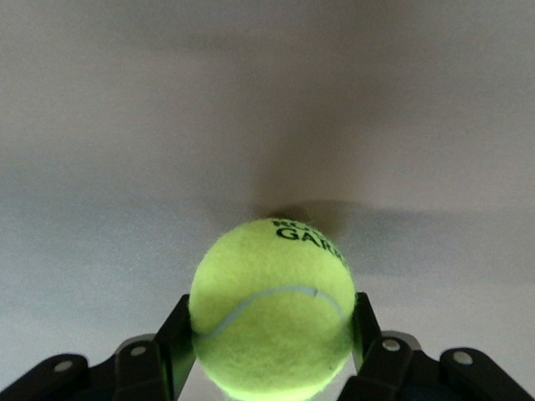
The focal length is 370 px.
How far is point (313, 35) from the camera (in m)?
0.119
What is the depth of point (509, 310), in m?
0.176
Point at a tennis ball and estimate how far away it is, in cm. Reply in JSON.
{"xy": [272, 301], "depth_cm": 11.8}
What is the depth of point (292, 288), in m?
0.120
